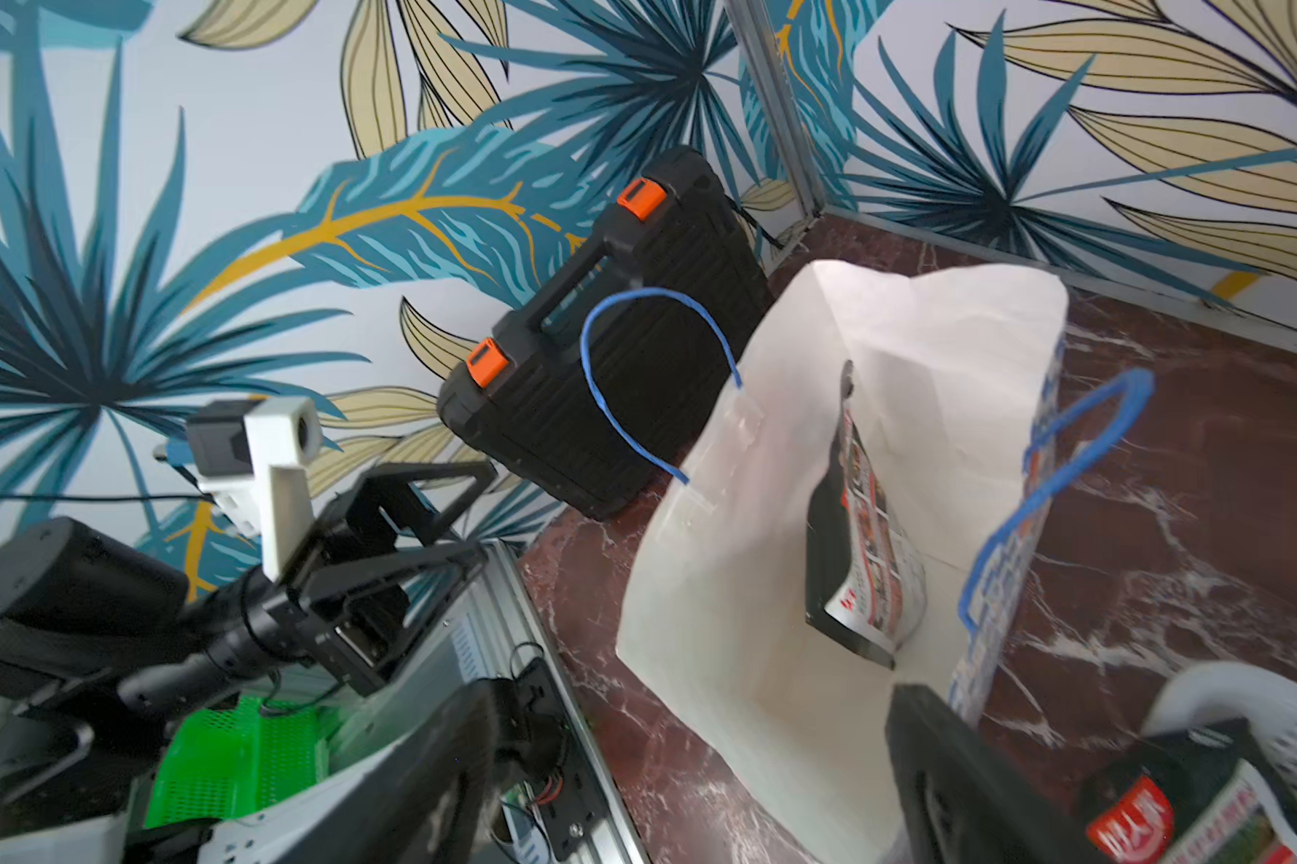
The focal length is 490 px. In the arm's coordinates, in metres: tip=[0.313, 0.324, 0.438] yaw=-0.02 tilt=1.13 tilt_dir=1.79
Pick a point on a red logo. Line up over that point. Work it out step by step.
Red logo: pixel (1134, 830)
Going straight down, the gripper lands at: (915, 778)
Offset right in the picture ≈ 0.116 m
Offset up in the picture ≈ -0.025 m
Picture right, in the arm's axes = (cos(yaw), sin(yaw)) = (cos(-0.02), sin(-0.02)) = (1.000, -0.020)
Picture up, in the arm's axes = (-sin(yaw), cos(yaw)) = (0.020, 1.000)
Move = offset right · picture right + offset up · picture up = 0.116 · (1.000, -0.020) + (-0.025) · (0.020, 1.000) = (0.116, -0.027) m
New position = tip + move = (0.313, 0.324) + (0.116, -0.027) = (0.429, 0.297) m
Length of the move = √(0.116² + (-0.027)²) = 0.119 m
Lined up to begin with (within 0.02 m)? 0.119 ≥ 0.02, so no
